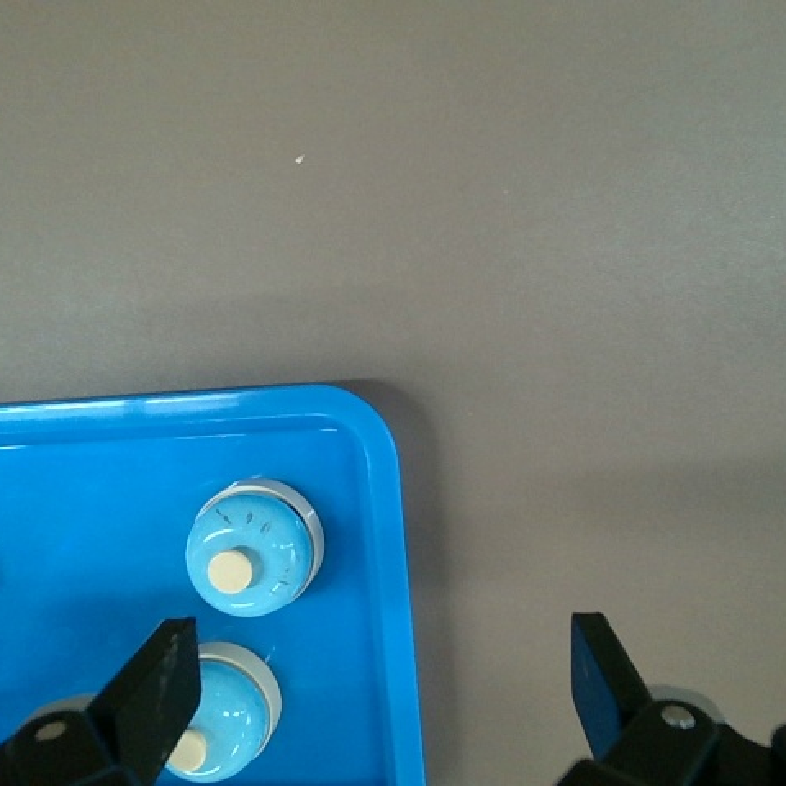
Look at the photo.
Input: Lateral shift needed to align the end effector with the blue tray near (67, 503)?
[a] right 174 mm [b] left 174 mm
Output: [b]
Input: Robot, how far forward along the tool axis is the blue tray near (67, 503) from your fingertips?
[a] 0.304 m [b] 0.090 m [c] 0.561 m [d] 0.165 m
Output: [d]
